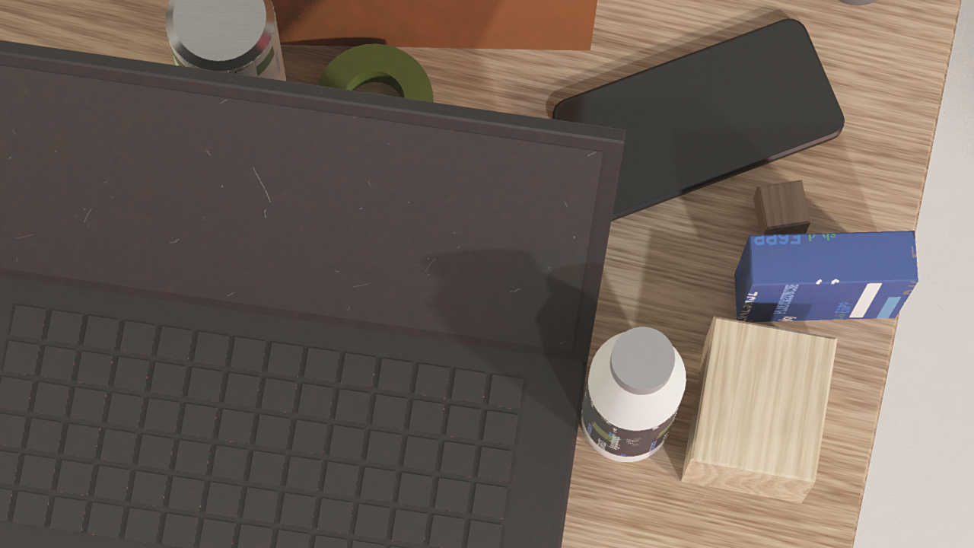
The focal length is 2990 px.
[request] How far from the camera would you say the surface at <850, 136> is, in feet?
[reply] 5.2
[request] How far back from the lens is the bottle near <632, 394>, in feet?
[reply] 4.6
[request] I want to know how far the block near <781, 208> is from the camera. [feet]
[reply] 5.1
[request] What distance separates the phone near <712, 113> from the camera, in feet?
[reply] 5.1
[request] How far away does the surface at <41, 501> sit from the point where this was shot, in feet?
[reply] 4.9
